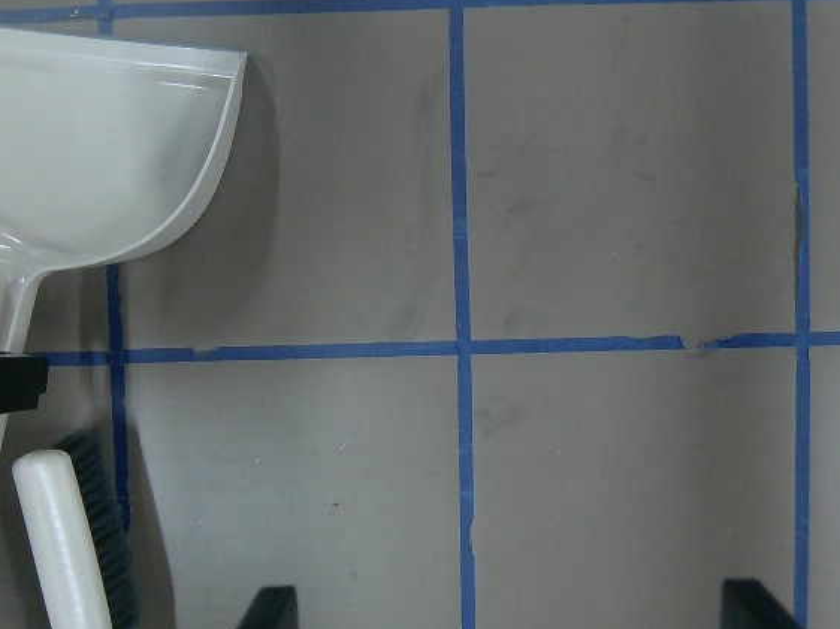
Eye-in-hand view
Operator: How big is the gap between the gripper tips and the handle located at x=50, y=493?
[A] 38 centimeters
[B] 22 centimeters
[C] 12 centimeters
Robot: A
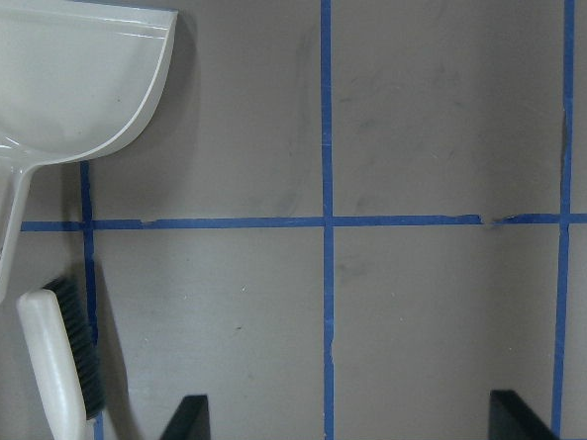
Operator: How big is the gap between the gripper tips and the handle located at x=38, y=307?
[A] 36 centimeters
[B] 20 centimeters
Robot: A
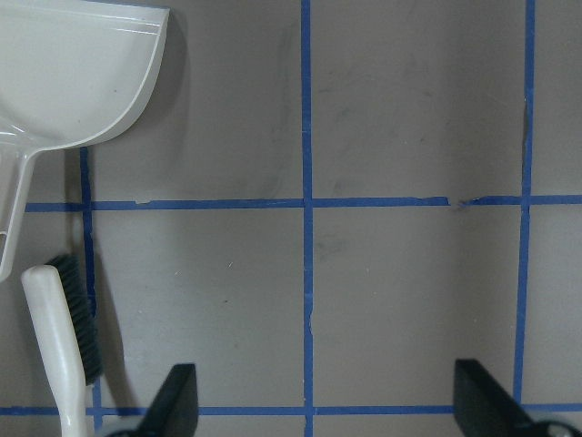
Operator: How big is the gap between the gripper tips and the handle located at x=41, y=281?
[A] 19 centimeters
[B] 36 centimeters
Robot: B
